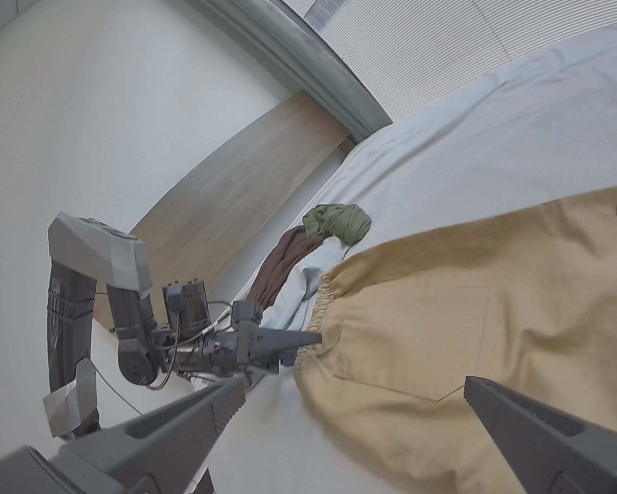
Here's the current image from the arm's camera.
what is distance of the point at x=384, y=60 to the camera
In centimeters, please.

The point at x=384, y=60 sits about 101.9 cm away.

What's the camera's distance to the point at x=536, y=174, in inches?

Close to 7.9 in.

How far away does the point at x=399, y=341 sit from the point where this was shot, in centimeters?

It's about 17.7 cm away.

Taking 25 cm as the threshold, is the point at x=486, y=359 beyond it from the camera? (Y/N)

N.

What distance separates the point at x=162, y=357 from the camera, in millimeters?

Its depth is about 286 mm.

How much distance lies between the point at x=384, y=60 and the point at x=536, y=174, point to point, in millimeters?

About 1213 mm, straight-line.

